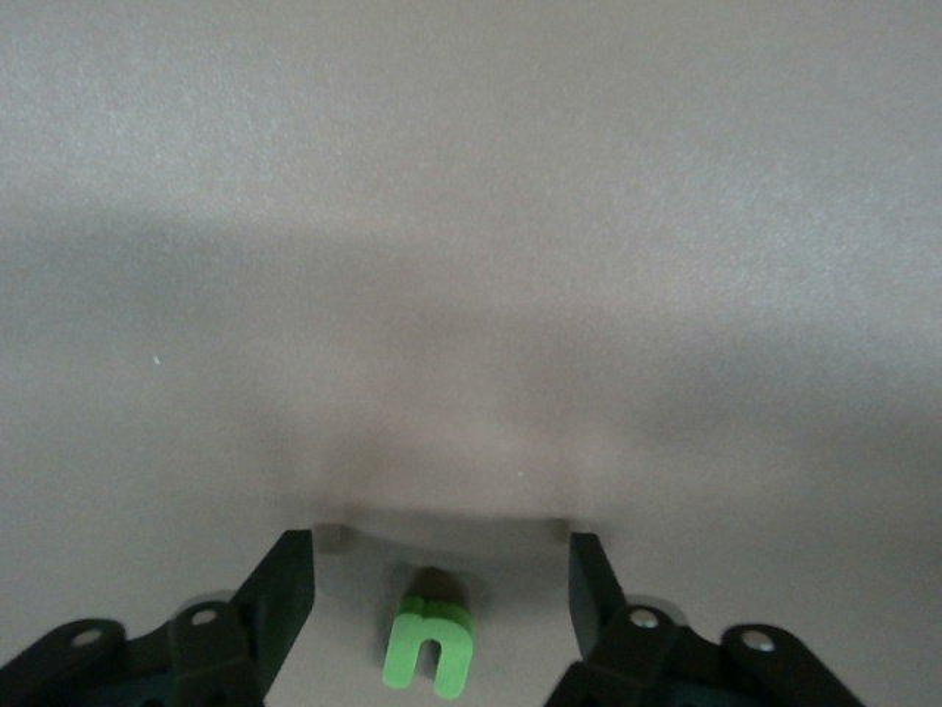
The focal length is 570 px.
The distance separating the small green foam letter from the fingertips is 16 mm.
